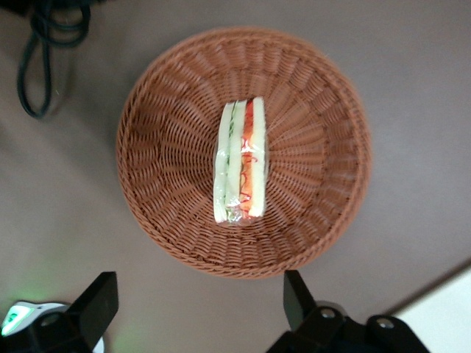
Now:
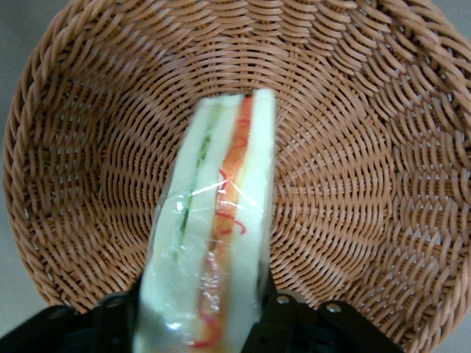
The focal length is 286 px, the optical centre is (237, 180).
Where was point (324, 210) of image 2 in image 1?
[289, 165]
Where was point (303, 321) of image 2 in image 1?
on the gripper
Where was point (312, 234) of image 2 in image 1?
[283, 179]
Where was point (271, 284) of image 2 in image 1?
on the gripper
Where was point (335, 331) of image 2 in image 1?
on the gripper
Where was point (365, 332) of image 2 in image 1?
on the gripper
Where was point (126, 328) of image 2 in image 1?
on the gripper
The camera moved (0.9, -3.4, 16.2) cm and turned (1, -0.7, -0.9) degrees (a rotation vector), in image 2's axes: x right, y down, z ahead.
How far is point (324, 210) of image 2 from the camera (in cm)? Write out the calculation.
Match in image 1: (289, 165)
Lens distortion: small
With the camera's turn undone = (289, 165) rotated by (-1, 0.7, 0.9) degrees = (293, 171)
Shift in y = 171 - 210 = -39 px
Pixels from centre = 171 - 180 = -9 px
Depth = (focal length * move down - pixels from centre * move ahead) / shift = (286 * (-3.4) - (-9) * 16.2) / (-39) = (-972.4 - (-145.8)) / (-39) = -826.6 / (-39) = 21.2 cm
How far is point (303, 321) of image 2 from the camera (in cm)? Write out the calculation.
Match in image 1: it moves with the camera, so can't triangulate
Estimated depth ~ 10.5 cm
